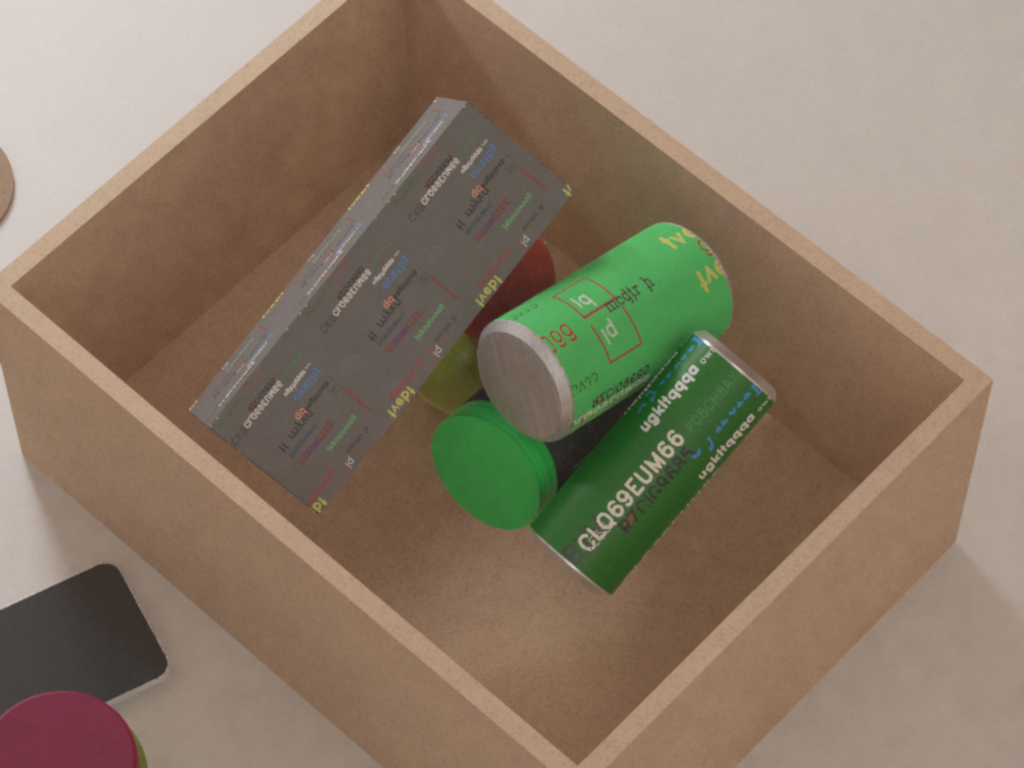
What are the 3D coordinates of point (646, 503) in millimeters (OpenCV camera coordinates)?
(65, 58, 1740)

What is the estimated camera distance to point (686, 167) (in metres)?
1.811

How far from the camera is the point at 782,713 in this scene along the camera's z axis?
183.7 centimetres

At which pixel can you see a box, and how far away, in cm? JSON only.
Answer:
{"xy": [381, 301], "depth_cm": 175.1}

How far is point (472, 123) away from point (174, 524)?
0.255 metres

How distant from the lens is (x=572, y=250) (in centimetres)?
197.1

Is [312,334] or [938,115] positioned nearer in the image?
[312,334]

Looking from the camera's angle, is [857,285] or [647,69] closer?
[857,285]

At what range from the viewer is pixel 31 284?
179.0 cm

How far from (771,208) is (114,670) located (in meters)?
0.454

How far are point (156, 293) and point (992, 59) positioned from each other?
0.506 m

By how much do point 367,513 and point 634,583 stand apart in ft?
0.482

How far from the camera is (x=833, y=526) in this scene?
1.707 m

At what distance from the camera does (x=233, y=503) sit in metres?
1.717

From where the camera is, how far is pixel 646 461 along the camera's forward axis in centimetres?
173.8

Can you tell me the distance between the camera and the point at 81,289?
6.019ft

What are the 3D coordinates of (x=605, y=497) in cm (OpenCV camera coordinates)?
(4.5, 5.5, 174.0)

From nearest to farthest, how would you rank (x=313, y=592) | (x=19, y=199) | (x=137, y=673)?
(x=313, y=592) → (x=137, y=673) → (x=19, y=199)
